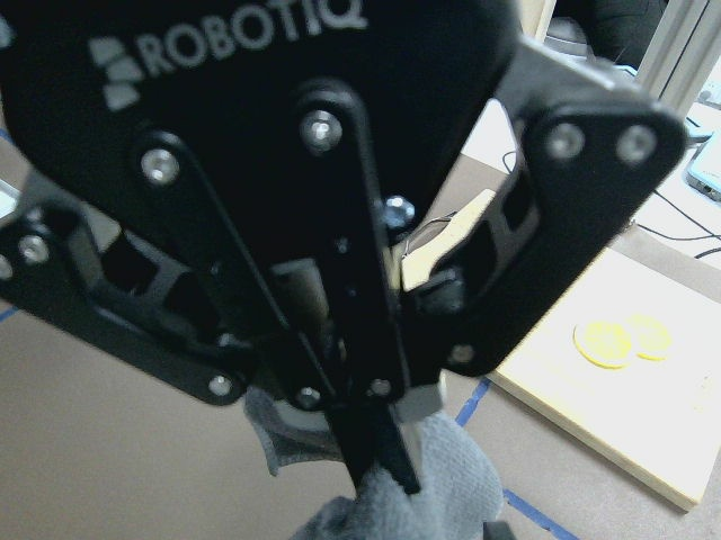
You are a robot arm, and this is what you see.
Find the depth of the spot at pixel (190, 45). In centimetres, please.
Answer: 7.5 cm
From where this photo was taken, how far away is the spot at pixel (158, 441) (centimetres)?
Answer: 42.3 cm
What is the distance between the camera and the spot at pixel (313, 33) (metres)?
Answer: 0.074 m
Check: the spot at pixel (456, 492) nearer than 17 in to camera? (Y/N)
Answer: Y
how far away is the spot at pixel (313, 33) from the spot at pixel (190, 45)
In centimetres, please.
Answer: 1.8 cm
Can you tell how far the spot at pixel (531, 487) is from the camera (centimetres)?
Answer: 41.7 cm
